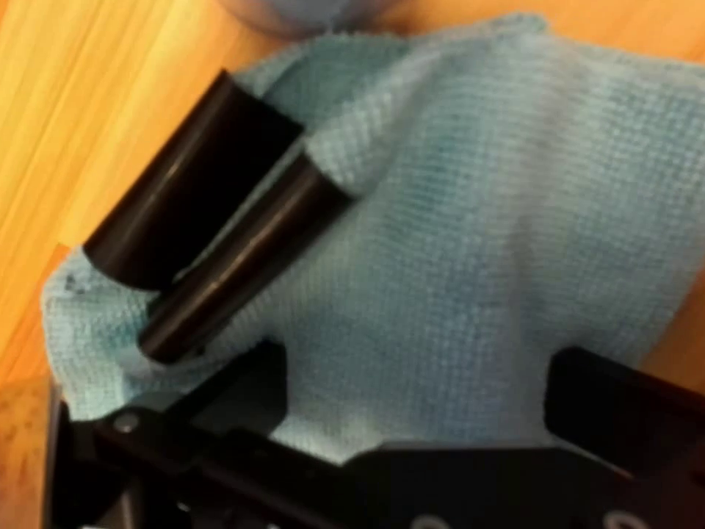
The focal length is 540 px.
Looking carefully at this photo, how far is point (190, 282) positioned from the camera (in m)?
0.113

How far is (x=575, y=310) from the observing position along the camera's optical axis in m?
0.133

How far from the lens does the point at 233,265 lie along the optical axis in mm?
110

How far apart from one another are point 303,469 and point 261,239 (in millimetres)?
46

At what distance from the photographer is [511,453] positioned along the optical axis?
3.82 inches

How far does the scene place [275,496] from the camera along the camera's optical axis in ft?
0.266

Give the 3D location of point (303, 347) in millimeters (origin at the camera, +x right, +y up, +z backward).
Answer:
(-13, -21, -137)

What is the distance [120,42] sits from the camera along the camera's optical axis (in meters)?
0.126

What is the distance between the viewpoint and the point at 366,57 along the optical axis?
4.47 inches

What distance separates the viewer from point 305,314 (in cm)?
13.3

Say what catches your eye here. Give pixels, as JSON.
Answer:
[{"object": "blue cloth", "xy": [463, 242]}]

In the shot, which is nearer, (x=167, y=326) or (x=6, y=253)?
(x=167, y=326)

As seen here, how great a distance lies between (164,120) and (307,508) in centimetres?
9.9

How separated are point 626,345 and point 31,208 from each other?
0.157 metres

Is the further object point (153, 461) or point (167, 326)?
point (167, 326)

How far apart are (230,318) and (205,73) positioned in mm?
60

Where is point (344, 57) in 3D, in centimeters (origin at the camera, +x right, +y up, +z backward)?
(-0.2, 4.3, -11.3)

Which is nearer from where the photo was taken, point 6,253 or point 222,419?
point 222,419
